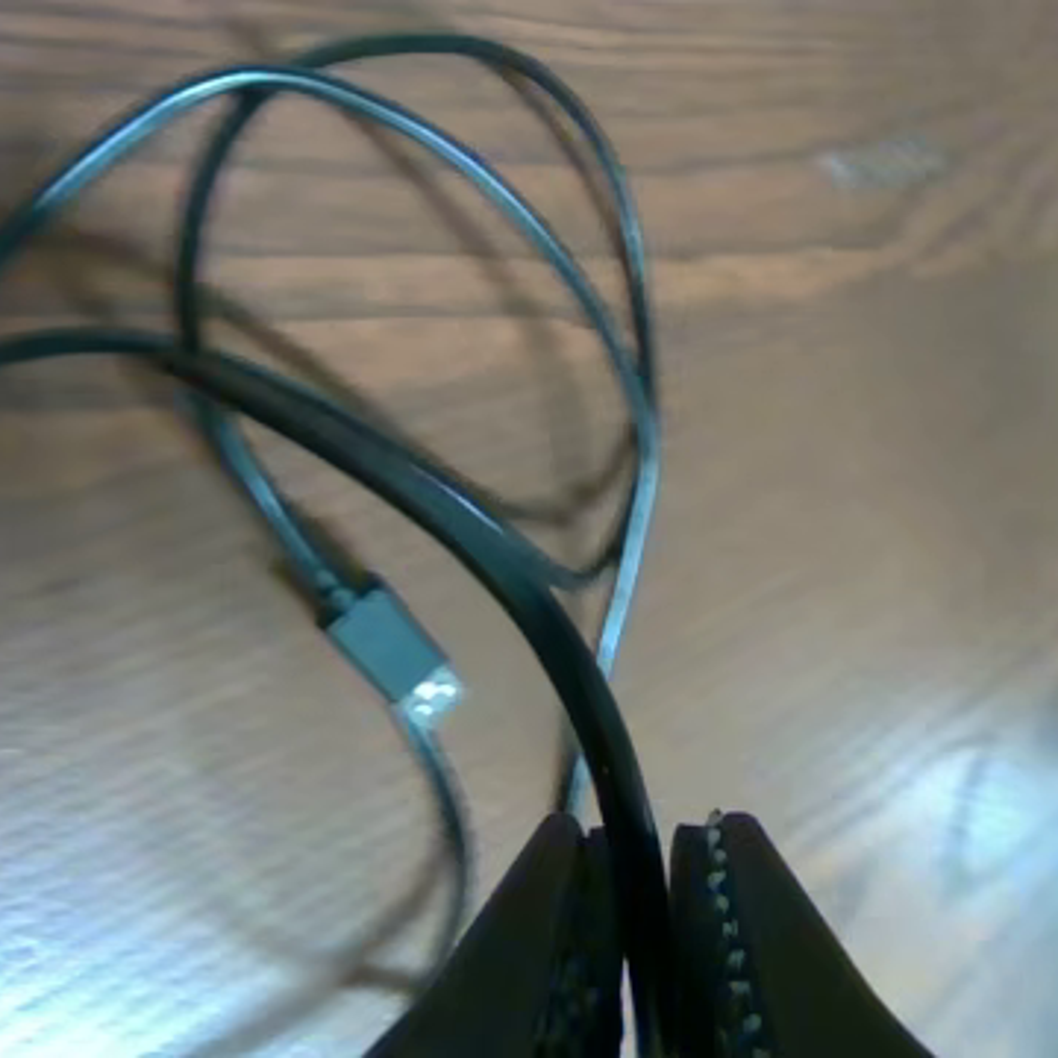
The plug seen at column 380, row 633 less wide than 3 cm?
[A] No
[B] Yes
[B]
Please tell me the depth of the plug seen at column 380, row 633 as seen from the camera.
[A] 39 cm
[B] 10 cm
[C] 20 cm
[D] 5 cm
[C]
